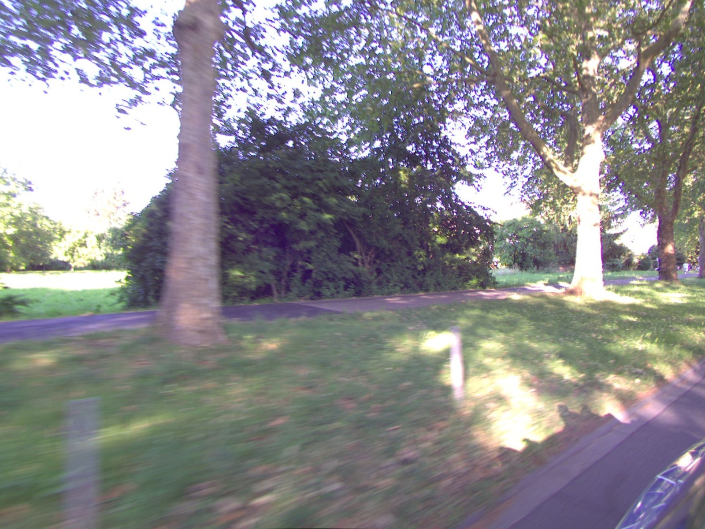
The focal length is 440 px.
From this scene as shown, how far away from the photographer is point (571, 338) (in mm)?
7809

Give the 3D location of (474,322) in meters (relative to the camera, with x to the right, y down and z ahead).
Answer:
(2.37, 1.10, 8.82)

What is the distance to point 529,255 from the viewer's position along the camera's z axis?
5279 centimetres

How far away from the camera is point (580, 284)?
52.9 feet

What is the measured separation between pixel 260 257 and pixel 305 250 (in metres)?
3.20

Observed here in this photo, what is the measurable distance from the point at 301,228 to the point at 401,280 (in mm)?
6827

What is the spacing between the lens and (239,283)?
12.3m

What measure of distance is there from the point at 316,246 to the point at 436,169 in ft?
34.9

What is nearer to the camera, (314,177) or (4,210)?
(314,177)

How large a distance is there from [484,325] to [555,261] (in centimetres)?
5243

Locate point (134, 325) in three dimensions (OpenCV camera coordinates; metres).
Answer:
(-3.29, 0.89, 6.38)

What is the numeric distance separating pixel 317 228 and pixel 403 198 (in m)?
7.16

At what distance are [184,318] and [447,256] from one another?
17.9 m

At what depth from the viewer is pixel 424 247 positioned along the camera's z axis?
2354cm

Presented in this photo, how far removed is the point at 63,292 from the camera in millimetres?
26747

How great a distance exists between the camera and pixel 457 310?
10.7 meters

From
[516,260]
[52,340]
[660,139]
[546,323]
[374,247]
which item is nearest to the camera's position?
[52,340]

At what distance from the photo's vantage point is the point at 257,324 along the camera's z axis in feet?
24.6

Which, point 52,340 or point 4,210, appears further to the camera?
point 4,210

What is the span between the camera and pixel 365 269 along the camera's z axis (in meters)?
15.4

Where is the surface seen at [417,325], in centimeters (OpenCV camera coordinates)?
(125, 113, 862)

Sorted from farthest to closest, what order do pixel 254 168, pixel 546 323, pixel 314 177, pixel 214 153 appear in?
pixel 314 177 → pixel 254 168 → pixel 546 323 → pixel 214 153

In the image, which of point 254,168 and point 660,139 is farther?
point 660,139
